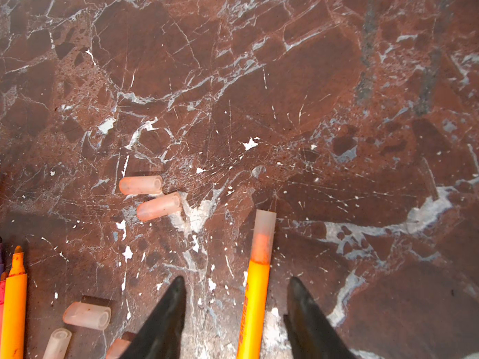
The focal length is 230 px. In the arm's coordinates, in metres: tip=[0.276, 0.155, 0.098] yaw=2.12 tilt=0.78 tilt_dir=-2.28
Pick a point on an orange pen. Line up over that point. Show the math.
Orange pen: pixel (249, 342)
Going straight down, the gripper lands at: (261, 259)
Error right in the image ≈ -0.009 m
Error up in the image ≈ -0.049 m
Image right, in the arm's axes = (cos(yaw), sin(yaw)) = (cos(2.12), sin(2.12)) = (-0.522, 0.853)
Image up, in the arm's axes = (-sin(yaw), cos(yaw)) = (-0.853, -0.522)
Move = error right * image right + error up * image up = -0.009 * (-0.522, 0.853) + (-0.049) * (-0.853, -0.522) = (0.046, 0.018) m
New position = tip + move = (0.276, 0.155) + (0.046, 0.018) = (0.322, 0.173) m
Distance to move = sqrt(0.046^2 + 0.018^2) = 0.049 m
Lined up before moving (within 0.02 m)? 0.049 >= 0.02, so no
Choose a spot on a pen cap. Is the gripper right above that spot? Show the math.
Pen cap: pixel (266, 217)
Going straight down, the gripper lands at: (261, 259)
Error right in the image ≈ 0.005 m
Error up in the image ≈ 0.027 m
Image right, in the arm's axes = (cos(yaw), sin(yaw)) = (cos(2.12), sin(2.12)) = (-0.522, 0.853)
Image up, in the arm's axes = (-sin(yaw), cos(yaw)) = (-0.853, -0.522)
Move = error right * image right + error up * image up = 0.005 * (-0.522, 0.853) + 0.027 * (-0.853, -0.522) = (-0.026, -0.010) m
New position = tip + move = (0.276, 0.155) + (-0.026, -0.010) = (0.250, 0.145) m
Distance to move = sqrt((-0.026)^2 + (-0.010)^2) = 0.028 m
Lined up (within 0.02 m)? 0.028 >= 0.02, so no
